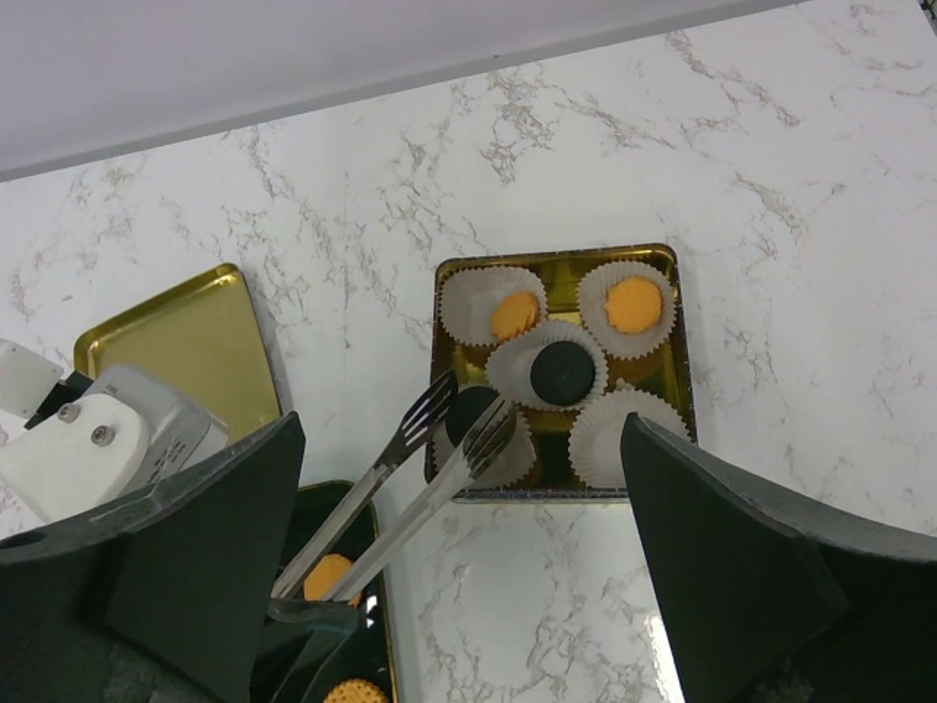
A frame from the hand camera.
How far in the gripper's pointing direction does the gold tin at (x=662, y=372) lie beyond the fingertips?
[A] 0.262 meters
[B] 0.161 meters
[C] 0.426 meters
B

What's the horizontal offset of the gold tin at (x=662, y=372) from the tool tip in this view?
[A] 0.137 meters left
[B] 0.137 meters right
B

